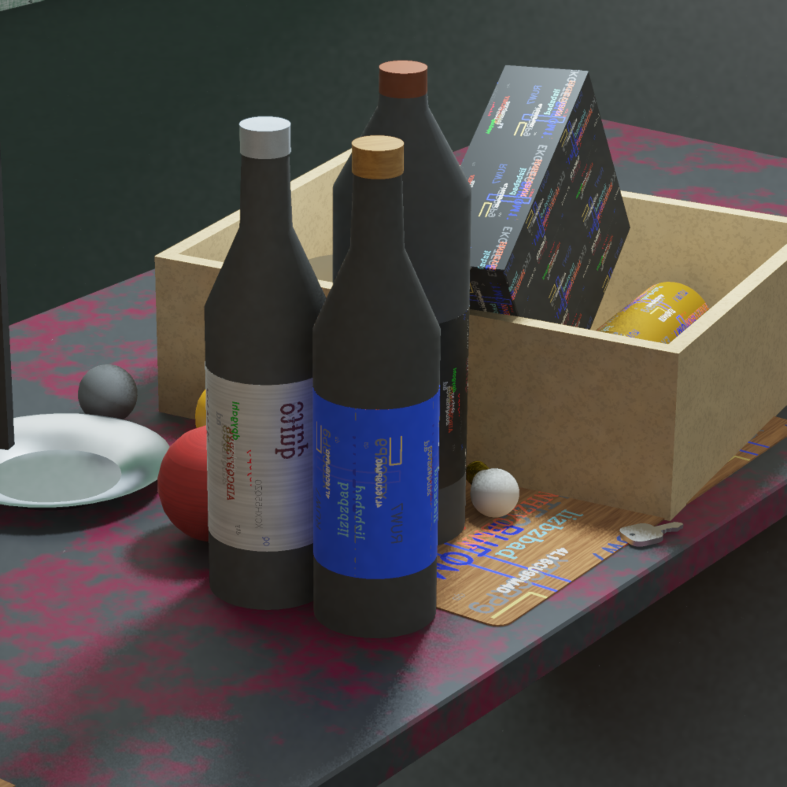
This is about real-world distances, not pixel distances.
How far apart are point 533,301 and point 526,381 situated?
5.9cm

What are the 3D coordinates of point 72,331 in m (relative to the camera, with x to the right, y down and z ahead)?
(-0.252, -0.048, 2.122)

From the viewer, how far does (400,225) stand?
1574mm

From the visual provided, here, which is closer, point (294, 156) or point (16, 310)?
point (16, 310)

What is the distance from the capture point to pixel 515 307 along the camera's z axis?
1813mm

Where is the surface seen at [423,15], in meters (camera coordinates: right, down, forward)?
(0.066, -0.820, 5.865)

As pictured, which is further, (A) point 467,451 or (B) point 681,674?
(B) point 681,674

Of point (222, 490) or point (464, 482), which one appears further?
point (464, 482)

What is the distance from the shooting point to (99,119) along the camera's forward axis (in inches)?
201.23

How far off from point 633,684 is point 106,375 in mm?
1266

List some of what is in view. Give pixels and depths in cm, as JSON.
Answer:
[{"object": "ball", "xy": [108, 392], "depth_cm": 192.5}, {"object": "bulb", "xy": [492, 489], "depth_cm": 178.5}]

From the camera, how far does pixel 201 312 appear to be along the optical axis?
6.315ft

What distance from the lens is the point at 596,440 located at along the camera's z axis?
1.809 m

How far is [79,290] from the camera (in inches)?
166.74

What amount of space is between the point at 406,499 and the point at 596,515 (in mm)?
236

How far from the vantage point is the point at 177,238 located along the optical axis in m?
4.475

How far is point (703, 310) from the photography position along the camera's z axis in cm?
203.0

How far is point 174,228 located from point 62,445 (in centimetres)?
264.3
